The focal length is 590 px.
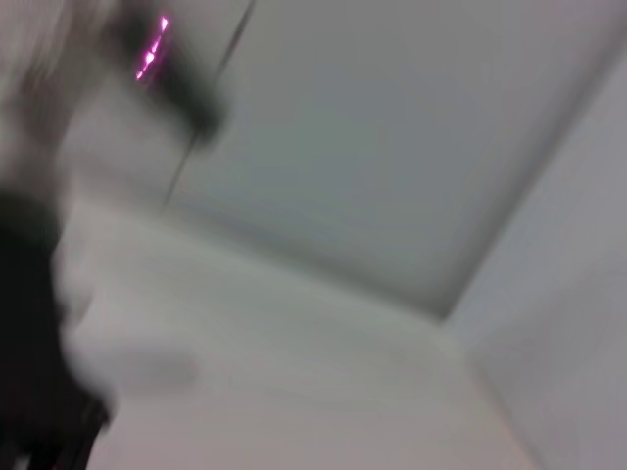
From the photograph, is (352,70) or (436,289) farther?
(436,289)

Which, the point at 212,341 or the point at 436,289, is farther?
the point at 436,289

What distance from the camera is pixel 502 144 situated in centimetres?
67.2

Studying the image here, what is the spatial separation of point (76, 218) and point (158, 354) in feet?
0.50

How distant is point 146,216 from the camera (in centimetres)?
54.5

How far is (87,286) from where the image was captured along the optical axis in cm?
42.4

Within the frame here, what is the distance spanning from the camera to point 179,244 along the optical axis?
537mm

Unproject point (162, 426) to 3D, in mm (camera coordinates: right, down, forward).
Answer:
(-94, 113, 356)

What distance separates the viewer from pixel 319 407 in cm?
44.7

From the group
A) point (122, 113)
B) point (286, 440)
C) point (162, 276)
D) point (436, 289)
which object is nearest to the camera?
point (286, 440)

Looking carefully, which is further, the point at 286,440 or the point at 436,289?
the point at 436,289

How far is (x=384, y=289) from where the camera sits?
2.312ft

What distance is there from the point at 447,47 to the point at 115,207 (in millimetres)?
359

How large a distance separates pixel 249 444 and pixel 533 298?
337 mm

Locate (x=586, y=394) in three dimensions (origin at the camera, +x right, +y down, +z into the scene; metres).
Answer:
(0.220, 0.131, 0.497)

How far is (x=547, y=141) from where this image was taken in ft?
2.17

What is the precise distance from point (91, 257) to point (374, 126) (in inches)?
12.75

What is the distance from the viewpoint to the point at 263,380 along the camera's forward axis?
439mm

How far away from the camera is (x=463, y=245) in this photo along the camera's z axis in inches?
28.56

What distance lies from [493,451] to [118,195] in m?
0.41

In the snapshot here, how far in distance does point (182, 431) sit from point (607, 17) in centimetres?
56.7

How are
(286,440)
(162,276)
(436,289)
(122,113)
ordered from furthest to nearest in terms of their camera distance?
(436,289) > (122,113) > (162,276) > (286,440)

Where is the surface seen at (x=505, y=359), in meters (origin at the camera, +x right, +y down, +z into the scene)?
(0.184, 0.123, 0.596)
